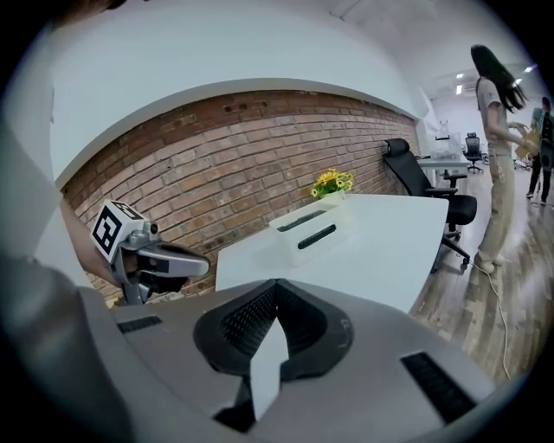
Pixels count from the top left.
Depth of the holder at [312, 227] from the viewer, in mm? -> 304 millimetres
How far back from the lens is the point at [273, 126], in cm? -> 59.7 centimetres
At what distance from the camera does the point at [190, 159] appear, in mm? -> 487 millimetres
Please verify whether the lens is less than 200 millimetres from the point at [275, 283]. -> Yes
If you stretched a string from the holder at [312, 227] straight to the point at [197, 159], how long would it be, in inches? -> 21.8 inches
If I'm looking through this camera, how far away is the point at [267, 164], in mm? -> 617 millimetres
